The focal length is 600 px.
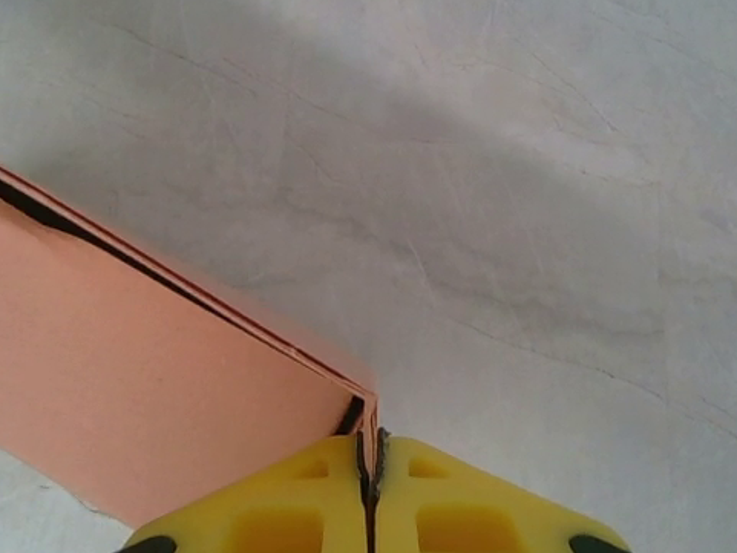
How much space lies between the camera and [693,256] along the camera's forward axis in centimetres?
23.6

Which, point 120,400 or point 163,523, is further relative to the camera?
point 120,400

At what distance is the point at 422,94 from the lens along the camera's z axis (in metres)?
0.238

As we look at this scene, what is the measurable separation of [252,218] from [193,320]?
0.401 feet

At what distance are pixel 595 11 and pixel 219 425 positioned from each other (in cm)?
23.6

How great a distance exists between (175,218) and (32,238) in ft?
0.380

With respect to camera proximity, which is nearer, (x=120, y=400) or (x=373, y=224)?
(x=120, y=400)

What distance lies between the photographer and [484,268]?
22.8cm

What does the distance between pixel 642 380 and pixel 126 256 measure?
0.632 feet

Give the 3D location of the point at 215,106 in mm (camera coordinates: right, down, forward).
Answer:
(-60, -66, 230)

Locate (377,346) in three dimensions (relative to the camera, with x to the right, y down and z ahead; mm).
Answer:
(3, 25, 220)

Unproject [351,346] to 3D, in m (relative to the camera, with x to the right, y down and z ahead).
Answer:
(-0.006, 0.025, 0.219)

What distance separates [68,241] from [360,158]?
140mm

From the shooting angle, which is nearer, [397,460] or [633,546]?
[397,460]

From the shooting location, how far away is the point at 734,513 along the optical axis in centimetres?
22.1

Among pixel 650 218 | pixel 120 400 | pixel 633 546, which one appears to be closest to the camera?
pixel 120 400

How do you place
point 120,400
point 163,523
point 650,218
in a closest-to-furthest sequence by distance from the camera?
point 163,523, point 120,400, point 650,218

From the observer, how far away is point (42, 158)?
0.221 m

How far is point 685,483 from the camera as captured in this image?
22.1 centimetres

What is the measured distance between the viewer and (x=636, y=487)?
0.719 ft

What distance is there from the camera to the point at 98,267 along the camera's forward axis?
10.7 cm

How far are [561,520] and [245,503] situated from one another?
0.117 ft

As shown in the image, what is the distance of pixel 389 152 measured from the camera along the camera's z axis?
233mm
